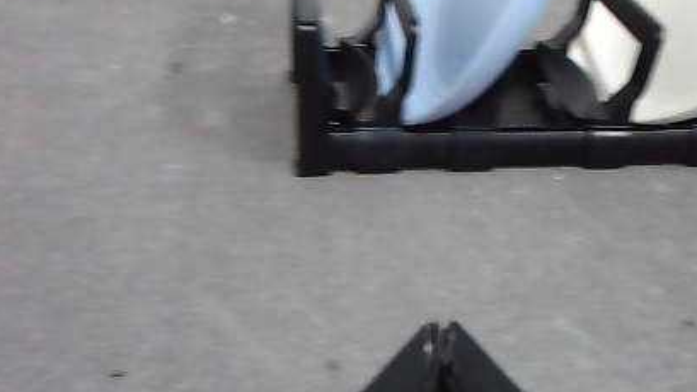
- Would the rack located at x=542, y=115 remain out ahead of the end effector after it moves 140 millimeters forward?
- Yes
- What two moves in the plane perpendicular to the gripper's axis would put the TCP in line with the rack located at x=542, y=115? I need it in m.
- Right: 0.06 meters, down: 0.04 meters
